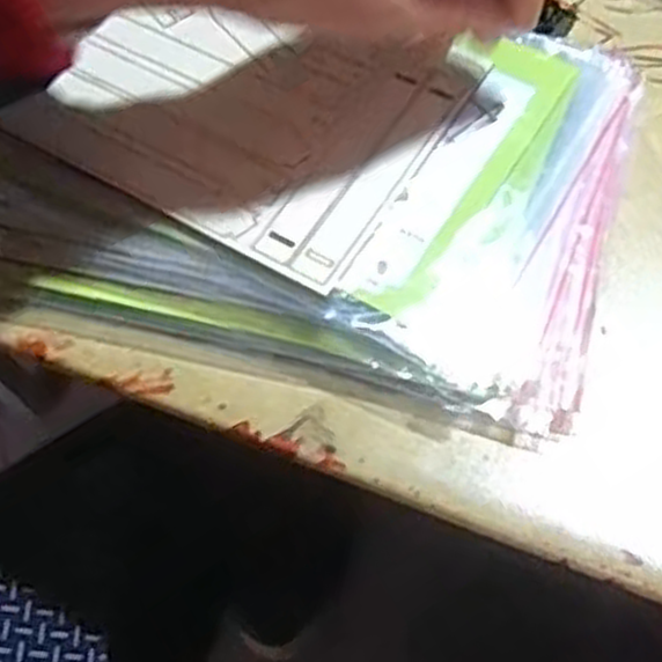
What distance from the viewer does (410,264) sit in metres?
0.331

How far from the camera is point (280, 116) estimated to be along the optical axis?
1.196ft

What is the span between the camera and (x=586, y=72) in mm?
368

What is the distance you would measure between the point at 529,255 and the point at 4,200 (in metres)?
0.204

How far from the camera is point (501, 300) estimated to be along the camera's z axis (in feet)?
1.073

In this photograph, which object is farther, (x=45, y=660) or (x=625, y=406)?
(x=45, y=660)

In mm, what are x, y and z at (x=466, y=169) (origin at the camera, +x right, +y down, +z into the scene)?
(53, -63, 347)

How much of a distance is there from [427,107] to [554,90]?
5.4 centimetres

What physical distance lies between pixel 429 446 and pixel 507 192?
3.96 inches

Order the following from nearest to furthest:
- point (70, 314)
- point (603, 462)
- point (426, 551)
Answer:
point (603, 462) < point (70, 314) < point (426, 551)

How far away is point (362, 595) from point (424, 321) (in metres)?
0.718

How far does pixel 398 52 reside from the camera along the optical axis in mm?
368

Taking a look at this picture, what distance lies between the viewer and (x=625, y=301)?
0.345 metres

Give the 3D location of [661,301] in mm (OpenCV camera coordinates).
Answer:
(129, -11, 345)

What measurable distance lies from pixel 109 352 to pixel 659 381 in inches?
8.23

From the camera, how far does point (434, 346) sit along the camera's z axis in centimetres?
32.0

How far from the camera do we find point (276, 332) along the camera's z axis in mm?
349

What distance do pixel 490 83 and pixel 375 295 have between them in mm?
107

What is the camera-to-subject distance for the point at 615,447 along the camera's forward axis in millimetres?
325

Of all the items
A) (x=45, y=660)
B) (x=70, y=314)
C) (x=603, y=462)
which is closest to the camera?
(x=603, y=462)

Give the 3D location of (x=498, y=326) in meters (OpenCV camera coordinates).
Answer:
(0.060, -0.002, 0.323)

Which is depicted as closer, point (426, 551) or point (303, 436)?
point (303, 436)
